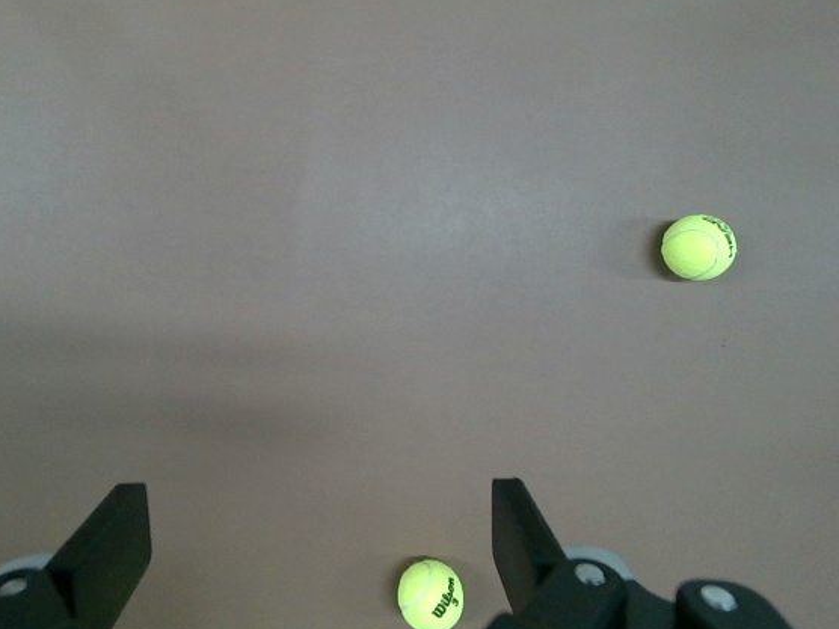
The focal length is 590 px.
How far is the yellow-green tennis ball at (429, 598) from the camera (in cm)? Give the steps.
Actual span ~ 6.4 cm
Edges: (399, 598), (462, 598)
Span in the image = 462 - 399 = 63 px
Depth = focal length * actual span / span in the image = 590 * 6.4 / 63 = 59.9 cm
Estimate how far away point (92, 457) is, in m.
0.635
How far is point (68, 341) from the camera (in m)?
0.631
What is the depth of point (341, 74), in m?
0.617
